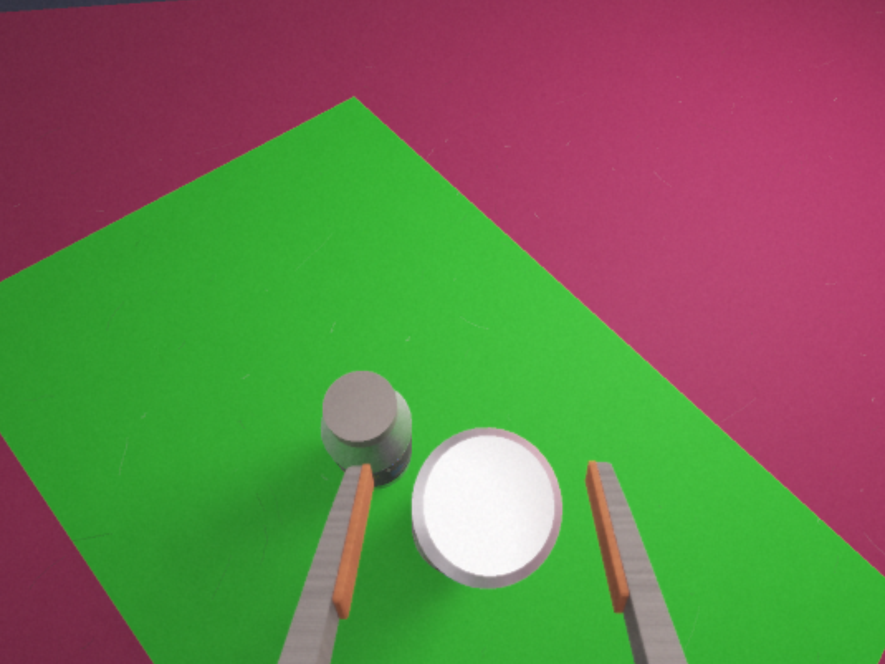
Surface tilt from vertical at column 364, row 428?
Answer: Approximately 90°
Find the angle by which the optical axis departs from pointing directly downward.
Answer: Approximately 24°
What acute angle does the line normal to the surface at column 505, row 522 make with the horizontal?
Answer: Approximately 90°
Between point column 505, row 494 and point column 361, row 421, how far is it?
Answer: Approximately 6.8 cm
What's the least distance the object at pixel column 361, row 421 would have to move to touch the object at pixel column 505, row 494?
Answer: Approximately 1.6 cm
